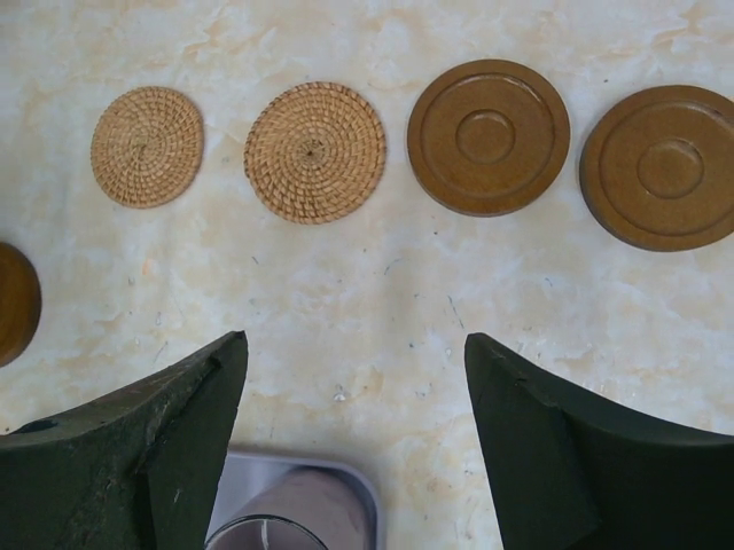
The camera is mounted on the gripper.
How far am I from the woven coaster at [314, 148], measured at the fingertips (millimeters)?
It measures 219 millimeters.
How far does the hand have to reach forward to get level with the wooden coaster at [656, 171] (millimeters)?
Estimated 162 millimeters.
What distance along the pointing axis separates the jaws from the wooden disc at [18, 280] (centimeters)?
Approx. 15 centimeters.
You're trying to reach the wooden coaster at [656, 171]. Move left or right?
For the wooden coaster at [656, 171], it's right.
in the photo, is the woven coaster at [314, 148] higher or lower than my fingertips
In the photo, the woven coaster at [314, 148] appears higher than the fingertips.
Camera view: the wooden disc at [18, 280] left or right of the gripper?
It's left for the wooden disc at [18, 280].
